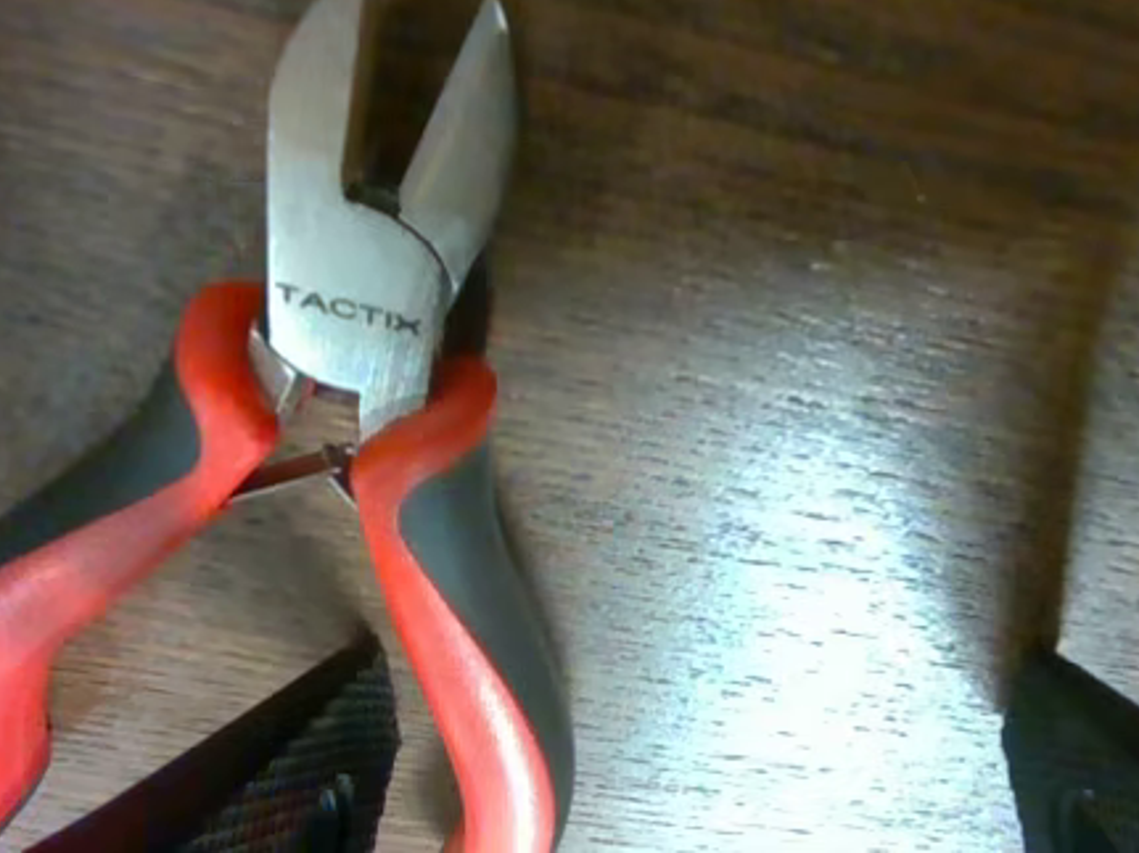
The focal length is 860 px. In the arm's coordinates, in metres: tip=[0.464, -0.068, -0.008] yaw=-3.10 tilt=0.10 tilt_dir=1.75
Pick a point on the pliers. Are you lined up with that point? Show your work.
Pliers: pixel (331, 326)
Going straight down, the gripper lands at: (688, 677)
Gap right in the image ≈ -0.026 m
Gap up in the image ≈ 0.050 m
Image right, in the arm's axes = (cos(yaw), sin(yaw)) = (cos(-3.10), sin(-3.10)) = (-0.999, -0.042)
Image up, in the arm's axes = (-sin(yaw), cos(yaw)) = (0.042, -0.999)
Move = gap right × image right + gap up × image up = -0.026 × (-0.999, -0.042) + 0.050 × (0.042, -0.999) = (0.028, -0.049) m
Goal = tip + move = (0.464, -0.068) + (0.028, -0.049) = (0.492, -0.117) m
Distance to move = √(0.028² + (-0.049)²) = 0.056 m
Lined up (within 0.02 m)? 0.056 ≥ 0.02, so no
